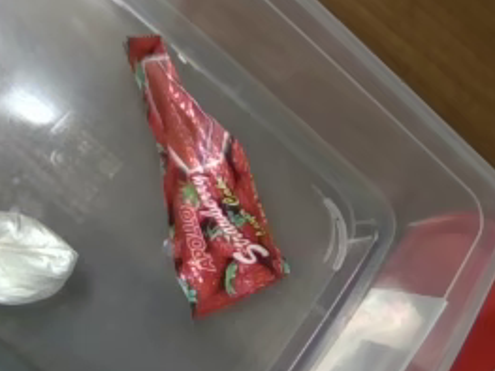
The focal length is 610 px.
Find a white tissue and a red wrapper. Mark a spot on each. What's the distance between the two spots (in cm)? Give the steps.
White tissue: at (6, 258), depth ≈ 24.7 cm
Red wrapper: at (228, 257), depth ≈ 29.6 cm
Difference across the image ≈ 8.6 cm
Depth difference = 29.6 − 24.7 = 4.9 cm
Distance = √(difference across the image² + depth difference²) = √(8.6² + 4.9²) = 9.9 cm
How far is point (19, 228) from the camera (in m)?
0.25
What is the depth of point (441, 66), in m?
0.38
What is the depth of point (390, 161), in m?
0.29
